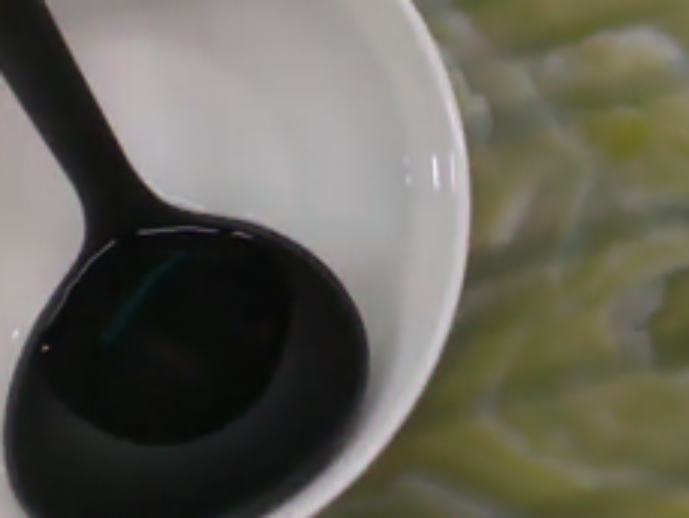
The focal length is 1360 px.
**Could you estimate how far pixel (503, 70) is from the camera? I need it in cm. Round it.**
40

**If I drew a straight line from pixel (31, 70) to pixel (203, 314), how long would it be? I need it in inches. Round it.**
3

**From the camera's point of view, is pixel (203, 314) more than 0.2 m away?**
yes

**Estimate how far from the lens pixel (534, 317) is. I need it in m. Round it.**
0.41

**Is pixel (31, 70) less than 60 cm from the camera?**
yes

